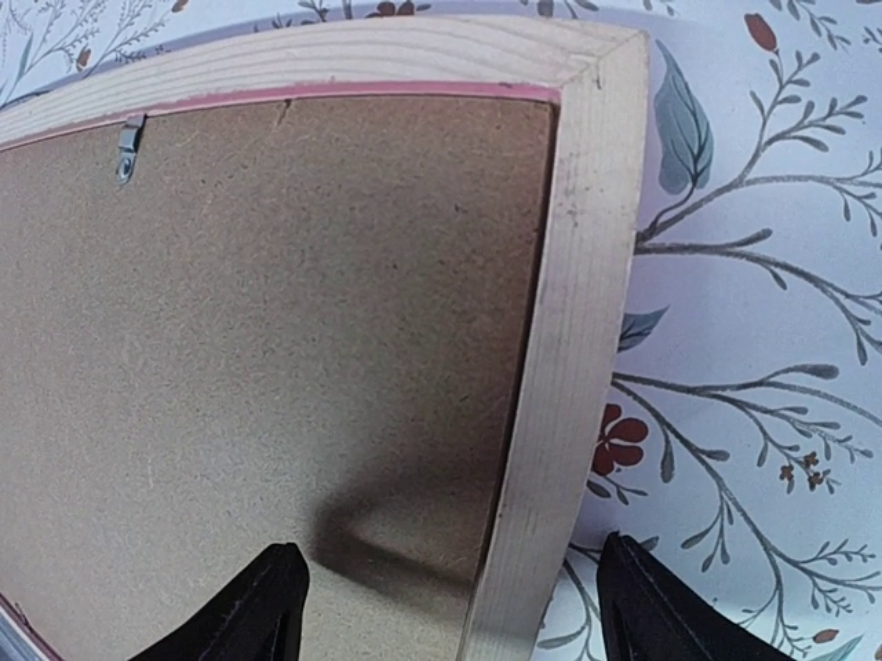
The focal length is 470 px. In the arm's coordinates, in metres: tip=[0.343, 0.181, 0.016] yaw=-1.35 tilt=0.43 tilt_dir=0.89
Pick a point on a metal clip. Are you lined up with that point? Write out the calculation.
Metal clip: pixel (130, 137)
Where the gripper would land: (450, 568)
Gap right in the image ≈ -0.088 m
Gap up in the image ≈ 0.106 m
Image right, in the arm's axes = (cos(yaw), sin(yaw)) = (cos(-1.35), sin(-1.35)) = (0.219, -0.976)
Image up, in the arm's axes = (-sin(yaw), cos(yaw)) = (0.976, 0.219)
Move = gap right · image right + gap up · image up = -0.088 · (0.219, -0.976) + 0.106 · (0.976, 0.219) = (0.084, 0.109) m
New position = tip + move = (0.343, 0.181) + (0.084, 0.109) = (0.427, 0.290) m
Distance to move = √(0.084² + 0.109²) = 0.138 m
Lined up (within 0.02 m)? 0.138 ≥ 0.02, so no
